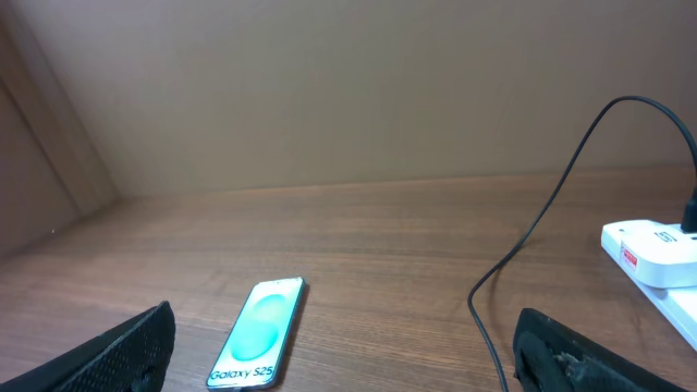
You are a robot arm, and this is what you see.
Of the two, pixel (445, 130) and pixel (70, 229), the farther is pixel (70, 229).
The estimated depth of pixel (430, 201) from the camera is fifty-five centimetres.
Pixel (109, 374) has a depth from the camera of seven centimetres.
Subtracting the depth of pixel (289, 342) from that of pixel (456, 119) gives twenty-two centimetres.
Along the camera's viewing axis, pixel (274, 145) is seventy-two centimetres out.
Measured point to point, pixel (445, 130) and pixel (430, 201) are thirteen centimetres apart.
